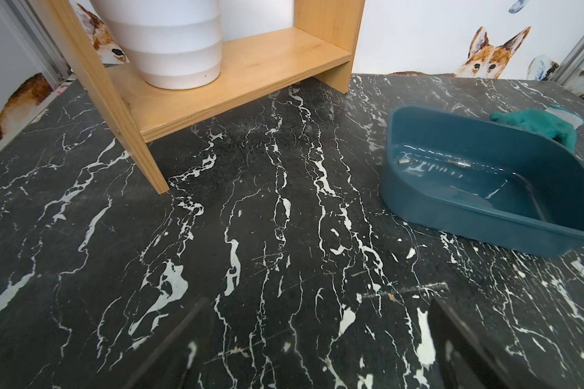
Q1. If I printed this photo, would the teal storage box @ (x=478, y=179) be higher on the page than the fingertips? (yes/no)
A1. Yes.

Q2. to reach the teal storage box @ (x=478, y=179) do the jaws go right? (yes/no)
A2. Yes.

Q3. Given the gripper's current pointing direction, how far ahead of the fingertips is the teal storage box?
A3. 9 in.

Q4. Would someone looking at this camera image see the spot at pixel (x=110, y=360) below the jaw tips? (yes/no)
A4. Yes.

